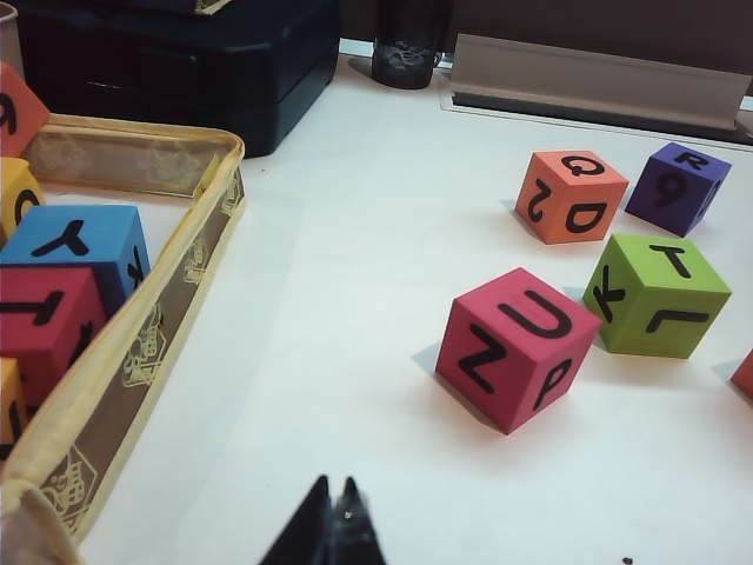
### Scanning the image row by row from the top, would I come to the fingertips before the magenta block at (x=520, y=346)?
no

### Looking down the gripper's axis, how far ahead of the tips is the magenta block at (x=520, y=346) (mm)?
approx. 124 millimetres

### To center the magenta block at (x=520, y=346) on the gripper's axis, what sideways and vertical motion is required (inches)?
right 2.6 inches / down 2.2 inches

